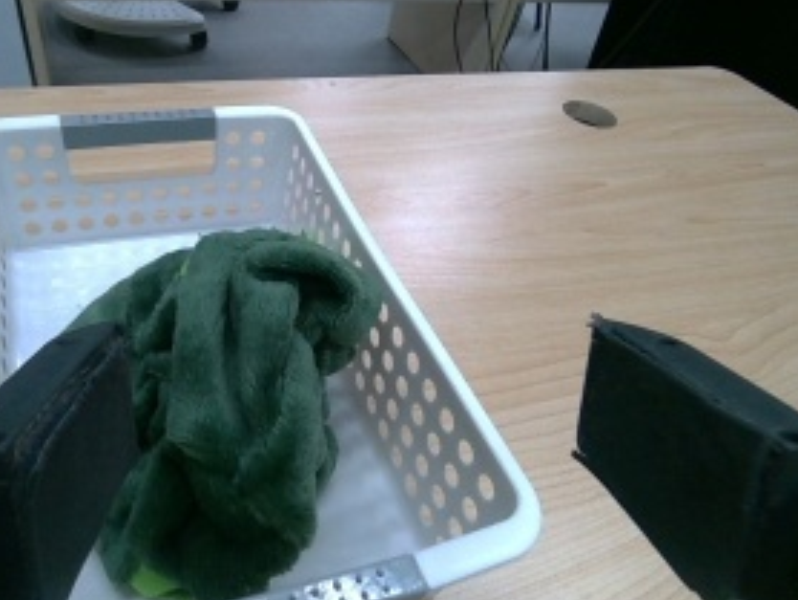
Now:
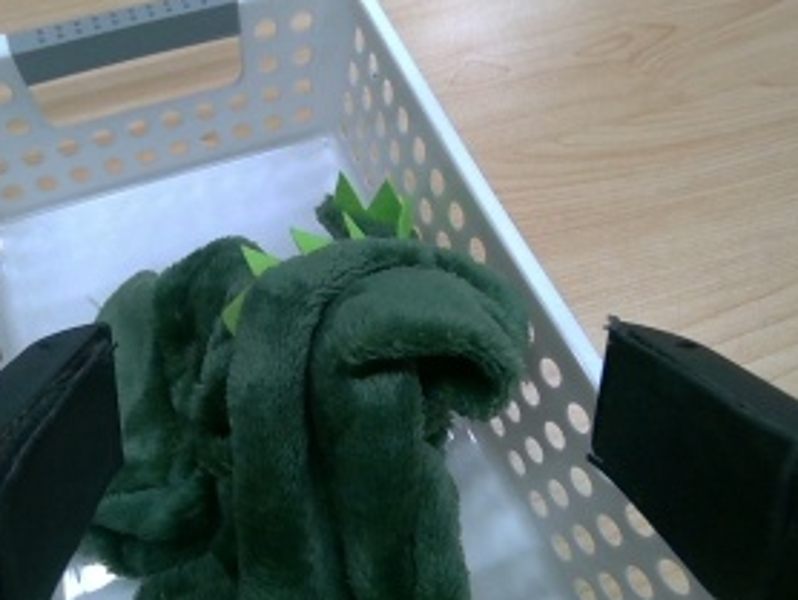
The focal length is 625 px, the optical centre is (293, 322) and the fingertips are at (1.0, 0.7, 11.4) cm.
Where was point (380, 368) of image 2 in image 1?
[274, 278]
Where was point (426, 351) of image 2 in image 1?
[301, 265]
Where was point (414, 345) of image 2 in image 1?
[294, 259]
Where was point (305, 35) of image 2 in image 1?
[260, 147]
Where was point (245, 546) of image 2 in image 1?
[176, 369]
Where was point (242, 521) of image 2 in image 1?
[177, 356]
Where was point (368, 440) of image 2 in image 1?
[261, 307]
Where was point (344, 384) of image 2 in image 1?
[250, 278]
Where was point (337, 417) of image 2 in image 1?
[243, 295]
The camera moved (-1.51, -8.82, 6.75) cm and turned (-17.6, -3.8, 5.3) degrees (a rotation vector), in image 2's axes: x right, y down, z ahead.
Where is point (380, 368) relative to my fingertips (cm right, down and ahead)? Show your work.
Match in image 1: (274, 278)
Lens distortion: small
With the camera's turn undone = (274, 278) rotated by (17.6, 3.8, -5.3) degrees = (302, 75)
Parallax in y = 75 − 368 = -293 px
Pixels from centre = 75 − 322 = -247 px
Depth = (focal length × move down − pixels from centre × move ahead) / parallax = (625 × (-8.82) − (-247) × 6.75) / (-293) = (-5512.5 − (-1667.25)) / (-293) = -3845.25 / (-293) = 13.1 cm
Right of the camera = (x − centre x) × depth / focal length = (380 − 293) × 13.1 / 625 = 1.8 cm
Down from the camera = (y − centre y) × depth / focal length = (368 − 322) × 13.1 / 625 = 1.0 cm
From the fingertips = (right, down, depth) − fingertips = (1.8, 1.0, 13.1) − (1.0, 0.7, 11.4) = (0.8, 0.3, 1.7) cm
Between the fingers? no
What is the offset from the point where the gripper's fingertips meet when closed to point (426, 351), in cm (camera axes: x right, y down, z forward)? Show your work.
Match in image 1: (301, 265)
Lens distortion: small
With the camera's turn undone = (301, 265) rotated by (17.6, 3.8, -5.3) degrees = (330, 56)
Parallax in y = 56 − 351 = -295 px
Pixels from centre = 56 − 322 = -266 px
Depth = (focal length × move down − pixels from centre × move ahead) / parallax = (625 × (-8.82) − (-266) × 6.75) / (-295) = (-5512.5 − (-1795.5)) / (-295) = -3717 / (-295) = 12.6 cm
Right of the camera = (x − centre x) × depth / focal length = (426 − 293) × 12.6 / 625 = 2.7 cm
Down from the camera = (y − centre y) × depth / focal length = (351 − 322) × 12.6 / 625 = 0.6 cm
From the fingertips = (right, down, depth) − fingertips = (2.7, 0.6, 12.6) − (1.0, 0.7, 11.4) = (1.7, -0.1, 1.2) cm
Between the fingers? maybe
